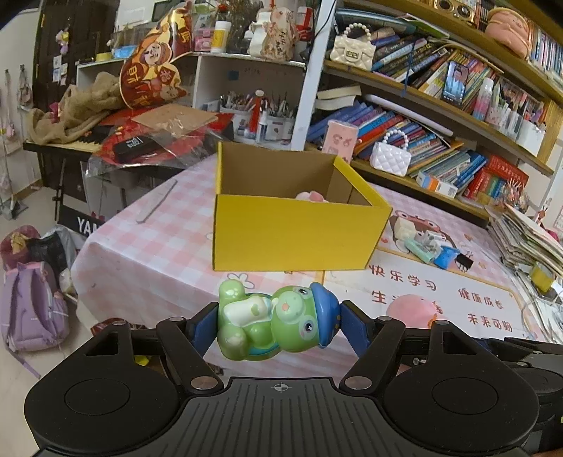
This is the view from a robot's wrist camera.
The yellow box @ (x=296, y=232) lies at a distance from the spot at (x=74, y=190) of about one hundred ninety-seven centimetres.
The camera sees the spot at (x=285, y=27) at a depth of fifty-eight centimetres.
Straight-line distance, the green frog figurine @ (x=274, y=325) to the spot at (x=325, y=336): three centimetres.
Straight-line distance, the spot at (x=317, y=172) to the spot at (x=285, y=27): fifty centimetres.
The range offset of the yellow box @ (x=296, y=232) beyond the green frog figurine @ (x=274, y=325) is twenty-one centimetres.
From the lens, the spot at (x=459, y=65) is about fifty-four centimetres away.
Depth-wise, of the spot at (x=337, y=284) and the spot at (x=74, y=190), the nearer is the spot at (x=337, y=284).
